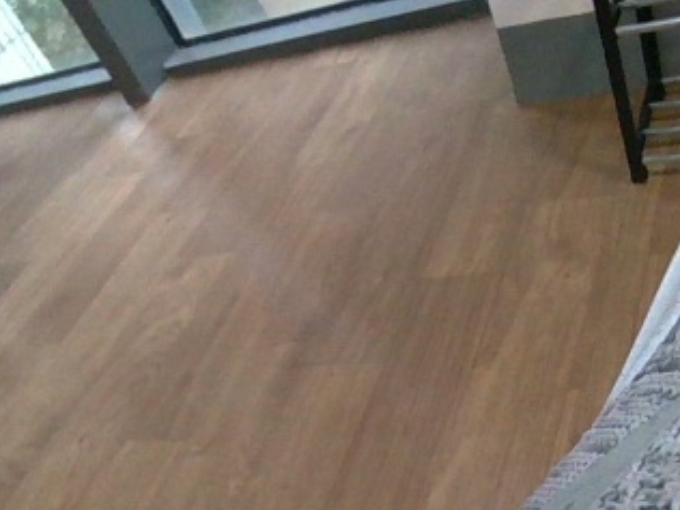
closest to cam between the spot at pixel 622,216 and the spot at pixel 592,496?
From the camera's viewpoint, the closer of the spot at pixel 622,216 and the spot at pixel 592,496 is the spot at pixel 592,496.
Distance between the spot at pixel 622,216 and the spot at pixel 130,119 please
The Euclidean distance from the spot at pixel 622,216 to the spot at pixel 130,119 measures 1287 mm.
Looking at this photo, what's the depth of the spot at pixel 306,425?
Seen from the camera, the spot at pixel 306,425 lies at a depth of 904 mm.
